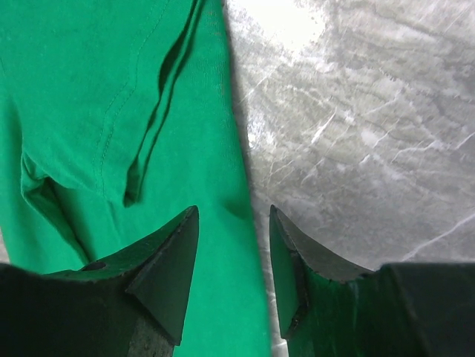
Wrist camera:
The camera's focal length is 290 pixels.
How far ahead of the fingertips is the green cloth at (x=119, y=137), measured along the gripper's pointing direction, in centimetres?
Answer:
That'd be 5.0 centimetres.
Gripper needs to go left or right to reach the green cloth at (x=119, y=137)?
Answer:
Left, that's it.
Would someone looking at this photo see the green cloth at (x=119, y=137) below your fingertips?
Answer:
No.
